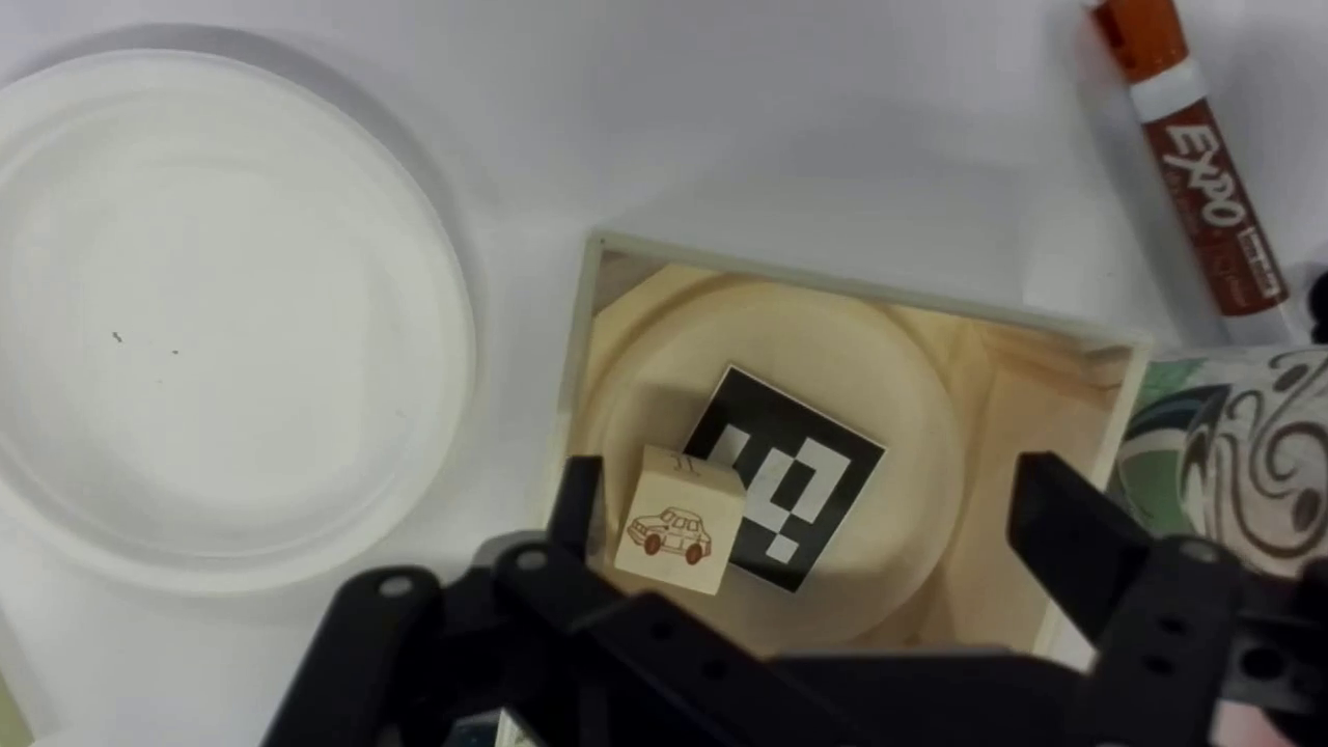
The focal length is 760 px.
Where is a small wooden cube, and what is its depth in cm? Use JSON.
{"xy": [685, 515], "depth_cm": 19.9}
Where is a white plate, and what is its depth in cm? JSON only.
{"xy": [237, 333], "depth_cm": 21.9}
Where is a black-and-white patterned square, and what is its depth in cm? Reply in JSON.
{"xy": [804, 463], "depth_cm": 22.6}
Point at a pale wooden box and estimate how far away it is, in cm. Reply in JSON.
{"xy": [1040, 371], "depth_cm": 19.0}
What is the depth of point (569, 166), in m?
0.21
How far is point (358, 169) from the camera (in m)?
0.21
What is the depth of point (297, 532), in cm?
22.9
